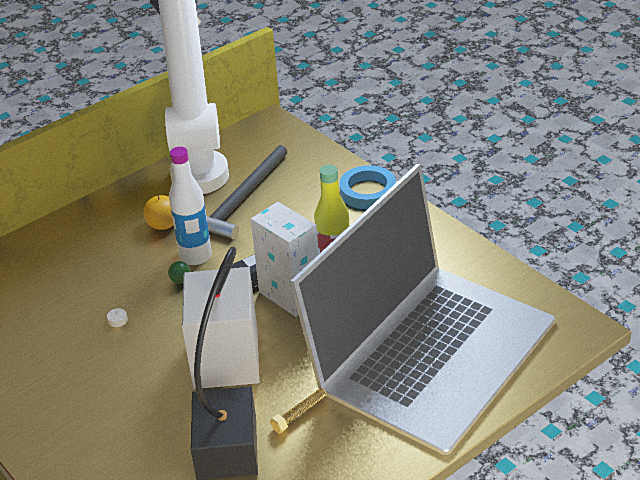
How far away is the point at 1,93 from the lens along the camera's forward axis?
13.244ft

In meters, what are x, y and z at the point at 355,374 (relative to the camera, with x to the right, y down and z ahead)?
(0.057, 0.215, 1.847)

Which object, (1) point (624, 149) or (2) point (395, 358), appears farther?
(1) point (624, 149)

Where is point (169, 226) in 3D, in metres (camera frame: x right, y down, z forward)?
(-0.282, -0.025, 2.165)

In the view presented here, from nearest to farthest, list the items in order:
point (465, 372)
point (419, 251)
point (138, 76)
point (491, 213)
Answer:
point (465, 372) < point (419, 251) < point (491, 213) < point (138, 76)

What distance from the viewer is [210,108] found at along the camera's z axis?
7.208ft

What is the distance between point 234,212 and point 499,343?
1.982 ft

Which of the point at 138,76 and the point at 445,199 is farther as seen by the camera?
the point at 138,76

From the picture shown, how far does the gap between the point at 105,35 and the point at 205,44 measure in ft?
1.304

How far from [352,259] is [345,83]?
2.215m

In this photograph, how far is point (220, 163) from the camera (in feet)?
7.474

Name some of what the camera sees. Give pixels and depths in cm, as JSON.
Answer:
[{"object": "laptop", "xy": [409, 325], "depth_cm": 192.6}, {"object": "hammer", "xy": [240, 195], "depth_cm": 221.7}]

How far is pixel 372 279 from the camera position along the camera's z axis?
73.84 inches

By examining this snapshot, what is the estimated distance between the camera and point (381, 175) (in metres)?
2.244

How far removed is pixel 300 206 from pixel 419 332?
0.423m

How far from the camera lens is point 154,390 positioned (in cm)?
186.2

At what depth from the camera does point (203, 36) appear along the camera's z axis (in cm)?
426.6

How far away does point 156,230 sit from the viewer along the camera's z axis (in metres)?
2.182
